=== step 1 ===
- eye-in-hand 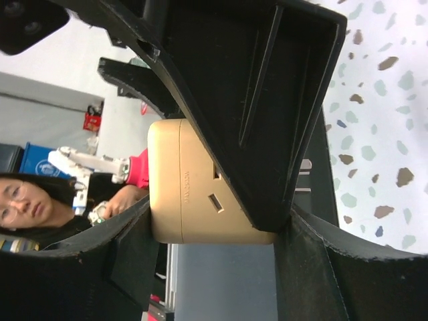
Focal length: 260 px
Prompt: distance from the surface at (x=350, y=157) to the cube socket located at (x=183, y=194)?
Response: Looks like 10.5 inches.

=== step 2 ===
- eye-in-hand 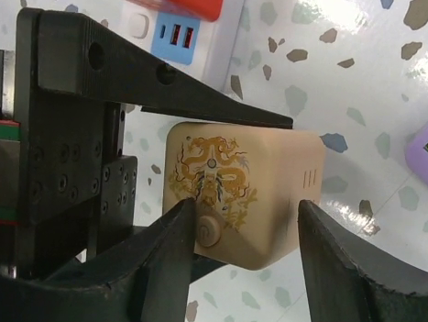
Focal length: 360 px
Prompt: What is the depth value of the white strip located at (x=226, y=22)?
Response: It's roughly 9.1 inches from the lens.

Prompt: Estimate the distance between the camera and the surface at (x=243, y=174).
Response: 5.5 inches.

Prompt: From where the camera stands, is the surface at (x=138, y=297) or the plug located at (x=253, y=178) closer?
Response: I'd say the surface at (x=138, y=297).

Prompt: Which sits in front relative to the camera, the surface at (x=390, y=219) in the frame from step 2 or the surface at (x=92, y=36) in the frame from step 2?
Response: The surface at (x=92, y=36) in the frame from step 2 is in front.

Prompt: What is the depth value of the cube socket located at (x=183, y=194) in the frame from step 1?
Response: 4.4 inches.

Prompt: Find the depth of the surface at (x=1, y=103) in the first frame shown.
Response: The camera is 84.0 inches from the surface at (x=1, y=103) in the first frame shown.

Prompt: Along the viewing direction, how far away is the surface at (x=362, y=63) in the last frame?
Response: Somewhere near 8.3 inches.

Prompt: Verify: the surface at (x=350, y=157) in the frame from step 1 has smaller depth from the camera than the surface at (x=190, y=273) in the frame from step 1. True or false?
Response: true

